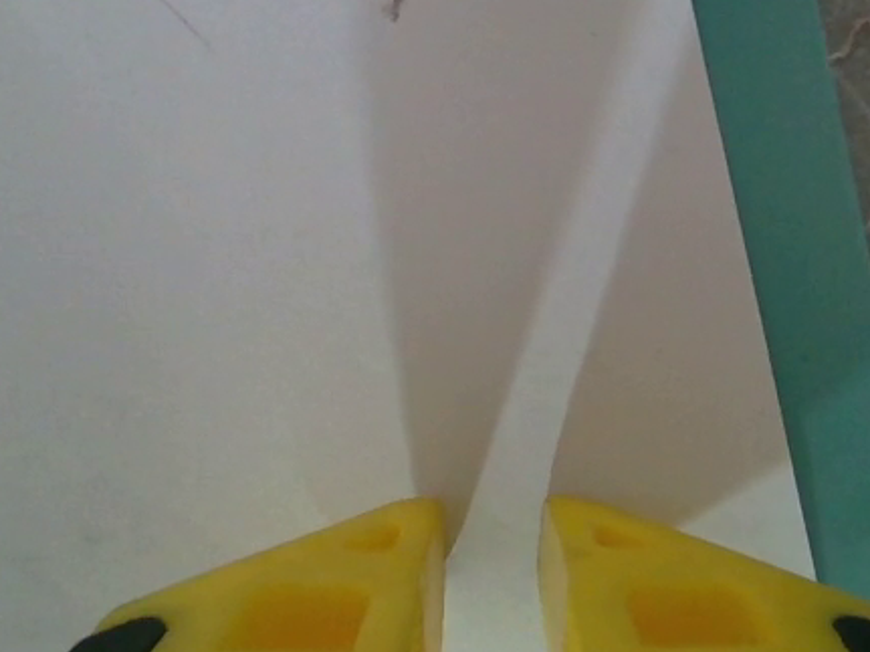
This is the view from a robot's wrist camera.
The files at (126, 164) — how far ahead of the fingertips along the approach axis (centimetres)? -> 1.4 cm
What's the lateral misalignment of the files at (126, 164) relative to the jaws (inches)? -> left 1.6 in
